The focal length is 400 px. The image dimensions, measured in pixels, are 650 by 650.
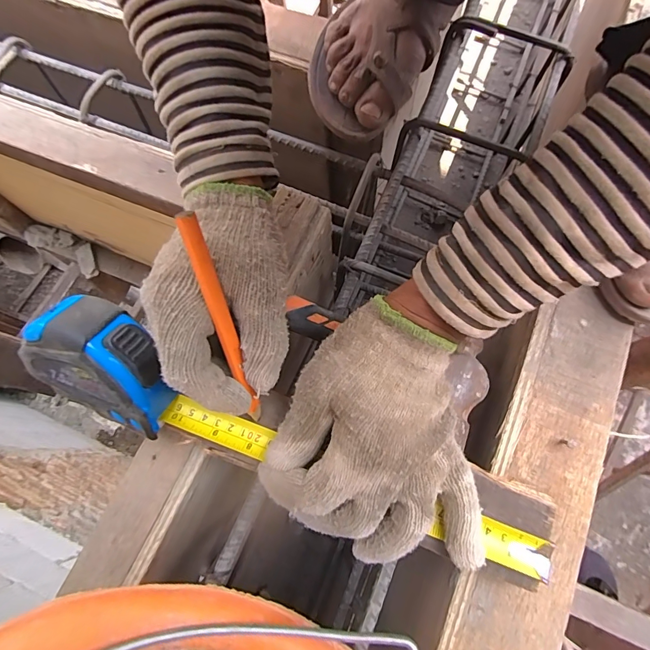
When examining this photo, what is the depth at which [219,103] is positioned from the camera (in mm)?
238

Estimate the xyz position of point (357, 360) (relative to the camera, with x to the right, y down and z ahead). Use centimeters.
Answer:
(1.8, 2.0, 22.6)

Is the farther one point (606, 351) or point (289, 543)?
point (289, 543)

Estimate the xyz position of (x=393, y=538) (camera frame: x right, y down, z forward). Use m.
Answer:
(0.041, 0.125, 0.234)

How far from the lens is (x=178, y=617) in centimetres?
14.4

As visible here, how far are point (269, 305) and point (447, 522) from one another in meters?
0.170

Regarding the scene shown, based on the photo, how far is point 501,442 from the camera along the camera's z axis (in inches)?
11.56

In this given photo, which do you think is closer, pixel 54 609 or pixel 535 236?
pixel 54 609

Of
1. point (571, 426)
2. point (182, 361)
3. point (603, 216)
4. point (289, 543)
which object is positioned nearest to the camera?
point (603, 216)

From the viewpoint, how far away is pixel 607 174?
0.567 ft

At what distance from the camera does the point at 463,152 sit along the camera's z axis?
0.844 meters

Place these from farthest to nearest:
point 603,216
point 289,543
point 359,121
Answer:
point 289,543 → point 359,121 → point 603,216

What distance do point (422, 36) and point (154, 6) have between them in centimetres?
24.9

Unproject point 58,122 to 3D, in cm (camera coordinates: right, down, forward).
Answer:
(-26.2, -19.9, 39.1)

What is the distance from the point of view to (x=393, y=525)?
23.6 centimetres

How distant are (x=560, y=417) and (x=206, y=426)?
0.257 metres

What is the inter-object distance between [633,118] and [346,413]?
18.9 cm

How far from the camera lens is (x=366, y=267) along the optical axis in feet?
1.189

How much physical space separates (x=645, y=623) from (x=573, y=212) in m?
0.724

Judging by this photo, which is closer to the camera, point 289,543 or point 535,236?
point 535,236

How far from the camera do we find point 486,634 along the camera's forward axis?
10.04 inches

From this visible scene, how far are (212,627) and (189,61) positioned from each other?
10.89 inches

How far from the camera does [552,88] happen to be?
1.465ft
